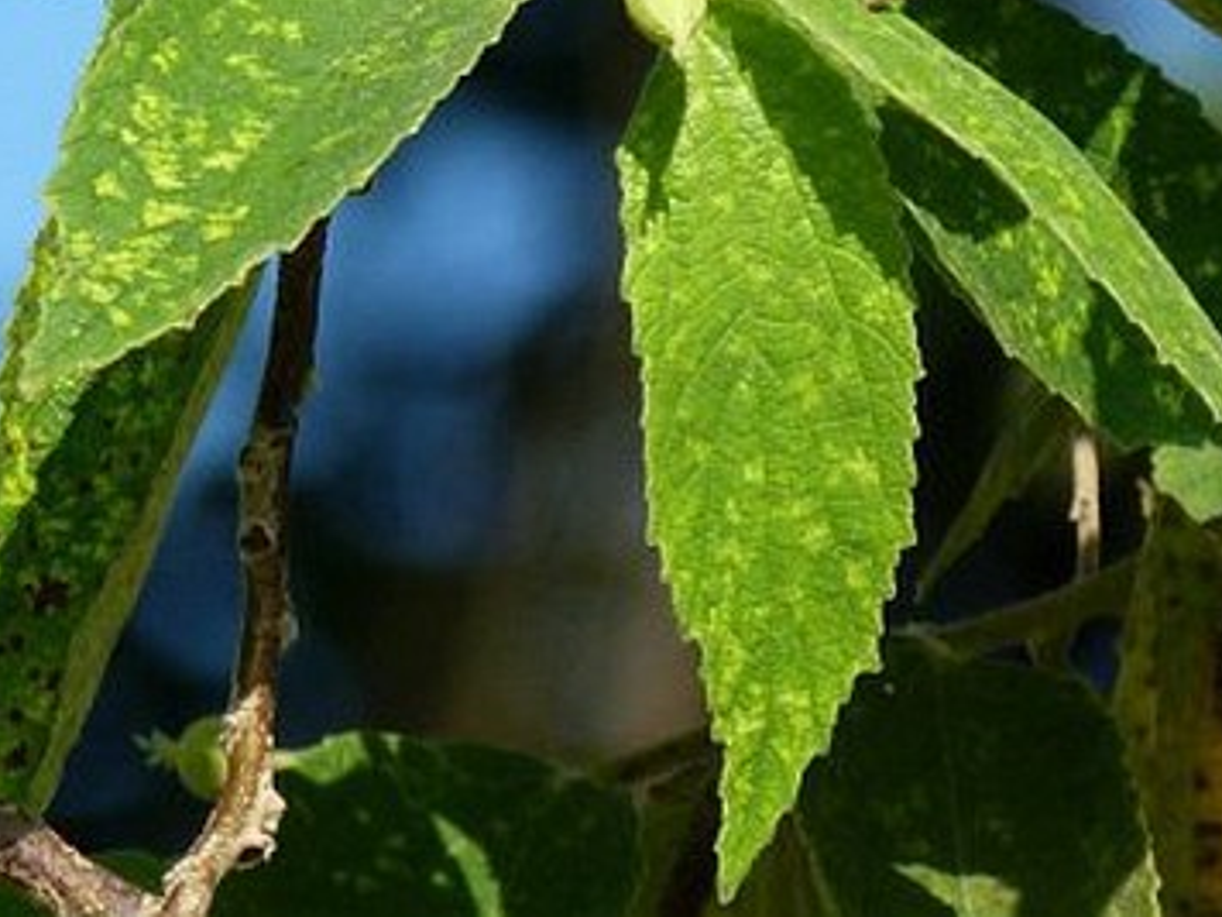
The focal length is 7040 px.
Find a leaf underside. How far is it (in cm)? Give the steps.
Location: (767, 389)
Endpoints: (746, 12), (746, 870)
Apparent span = 870 - 12 = 858 px
Physical span ≈ 4.8 cm
Depth = focal length * physical span / apparent span = 7040 * 4.8 / 858 = 39.4 cm
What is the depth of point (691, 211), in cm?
39.8
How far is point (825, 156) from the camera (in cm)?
40.0
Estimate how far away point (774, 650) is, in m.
0.389
